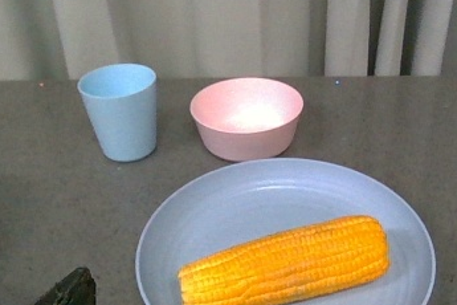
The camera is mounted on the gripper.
Does a 20 millimetres opening suffice to grasp the corn across its width? Answer yes or no.
no
For this image, determine the depth of the corn. [mm] A rough figure will do. Spell it out.
three hundred seventy millimetres
What's the distance from my viewpoint to the plate (mm)? A rough figure will do. Spell it out.
four hundred seventy-seven millimetres
Measure the corn for me, longest side. [mm] A rough figure will do. Spell it out.
one hundred fifty millimetres
